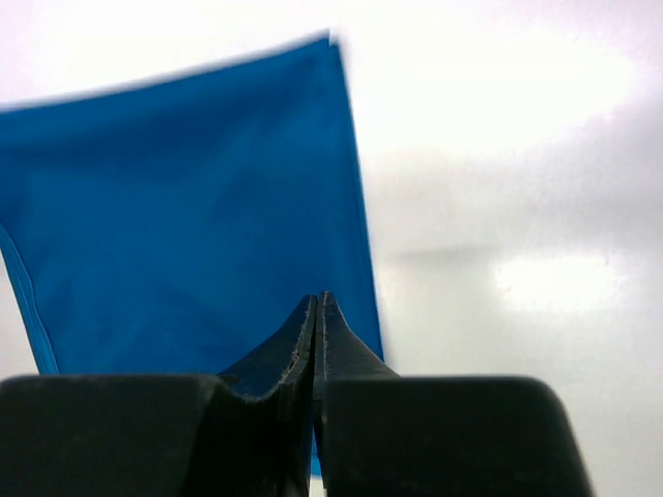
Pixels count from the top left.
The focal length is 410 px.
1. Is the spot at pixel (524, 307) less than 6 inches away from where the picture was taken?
No.
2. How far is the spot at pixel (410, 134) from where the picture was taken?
8.0 inches.
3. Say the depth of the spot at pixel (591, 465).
8.7 inches.
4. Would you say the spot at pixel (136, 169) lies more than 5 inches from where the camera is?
Yes.
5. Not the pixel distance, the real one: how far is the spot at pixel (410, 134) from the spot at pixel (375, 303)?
3.6 inches.
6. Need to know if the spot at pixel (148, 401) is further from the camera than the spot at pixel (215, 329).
No.
